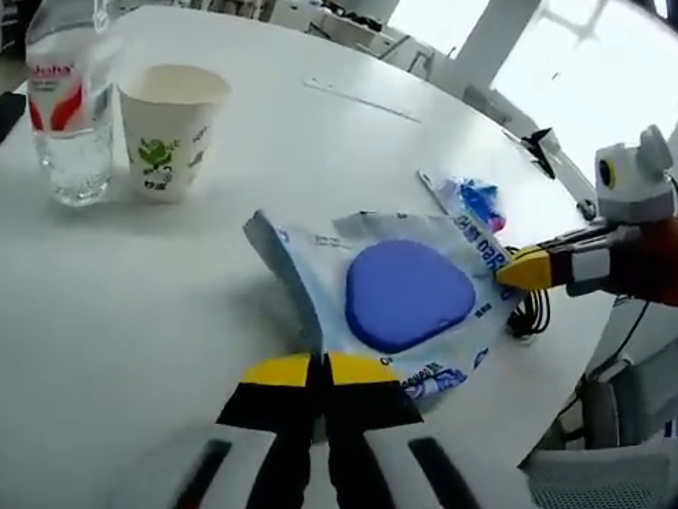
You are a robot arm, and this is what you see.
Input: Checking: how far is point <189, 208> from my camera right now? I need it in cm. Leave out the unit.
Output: 18.5
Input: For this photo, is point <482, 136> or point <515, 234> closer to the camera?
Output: point <515, 234>
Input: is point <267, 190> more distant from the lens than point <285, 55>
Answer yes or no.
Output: No.
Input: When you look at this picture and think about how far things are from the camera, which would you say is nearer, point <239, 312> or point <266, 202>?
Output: point <239, 312>
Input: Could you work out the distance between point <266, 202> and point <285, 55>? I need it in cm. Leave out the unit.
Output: 46.8
